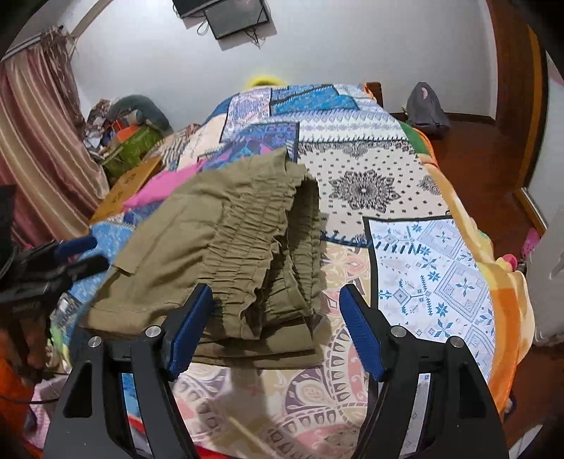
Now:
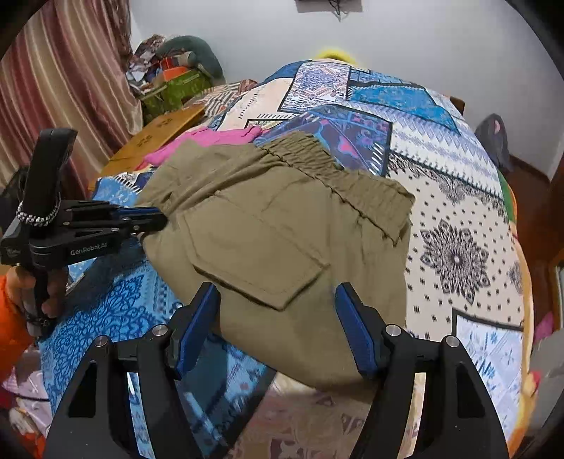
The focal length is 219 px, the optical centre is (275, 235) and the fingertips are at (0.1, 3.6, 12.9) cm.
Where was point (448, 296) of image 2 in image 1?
[358, 210]
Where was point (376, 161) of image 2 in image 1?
[289, 152]
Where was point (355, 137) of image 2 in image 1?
[271, 141]
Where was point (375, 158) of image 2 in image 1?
[288, 150]
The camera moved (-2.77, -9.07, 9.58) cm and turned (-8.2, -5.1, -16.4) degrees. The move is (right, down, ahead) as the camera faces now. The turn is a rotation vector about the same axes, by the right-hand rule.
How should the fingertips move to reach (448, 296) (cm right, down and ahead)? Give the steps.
In image 1: (358, 210)
Lens distortion: too large to triangulate
Estimated depth: about 15.3 cm
Right of the camera: about 16.5 cm
Down from the camera: about 5.7 cm
Offset = (right, down, depth) - fingertips = (16.5, 5.7, 15.3) - (0.1, 3.6, 12.9) = (16.4, 2.1, 2.4) cm
Would the fingertips close on that exact spot? no
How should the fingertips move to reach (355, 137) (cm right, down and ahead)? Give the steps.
In image 1: (271, 141)
Lens distortion: too large to triangulate
Estimated depth: about 27.9 cm
Right of the camera: about 11.7 cm
Down from the camera: about -14.2 cm
Offset = (right, down, depth) - fingertips = (11.7, -14.2, 27.9) - (0.1, 3.6, 12.9) = (11.6, -17.8, 15.0) cm
Would the fingertips close on that exact spot? no
